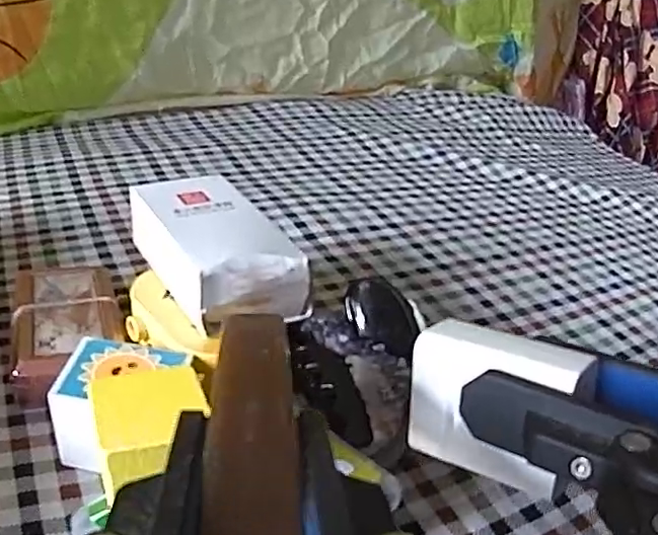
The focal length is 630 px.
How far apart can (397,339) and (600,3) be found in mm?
755

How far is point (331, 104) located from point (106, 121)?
8.00 inches

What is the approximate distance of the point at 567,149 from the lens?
57.2 centimetres

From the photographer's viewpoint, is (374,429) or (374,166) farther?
(374,166)

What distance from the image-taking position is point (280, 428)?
0.11 metres

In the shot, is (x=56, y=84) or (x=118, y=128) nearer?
(x=56, y=84)

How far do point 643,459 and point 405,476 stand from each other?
0.336ft

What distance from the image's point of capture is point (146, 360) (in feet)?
0.60

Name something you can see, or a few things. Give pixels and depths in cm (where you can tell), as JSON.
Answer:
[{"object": "white box", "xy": [218, 251], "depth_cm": 19.7}, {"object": "brown wooden comb", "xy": [250, 474], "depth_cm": 9.8}, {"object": "yellow block", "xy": [142, 408], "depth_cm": 13.7}, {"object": "brown card box", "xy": [66, 312], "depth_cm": 22.5}, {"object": "sun-print box", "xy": [105, 363]}]

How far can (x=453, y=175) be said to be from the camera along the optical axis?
0.46 metres

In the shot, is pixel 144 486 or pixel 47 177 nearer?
pixel 144 486

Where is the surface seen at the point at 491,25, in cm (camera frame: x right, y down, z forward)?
(18.8, -26.9, 64.4)

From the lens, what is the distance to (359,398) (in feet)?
0.63

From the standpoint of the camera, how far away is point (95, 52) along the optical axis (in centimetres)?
42.5

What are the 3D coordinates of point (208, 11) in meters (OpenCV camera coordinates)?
(-0.093, -0.208, 0.465)

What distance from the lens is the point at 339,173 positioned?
429mm

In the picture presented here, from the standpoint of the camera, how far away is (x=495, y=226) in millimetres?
385
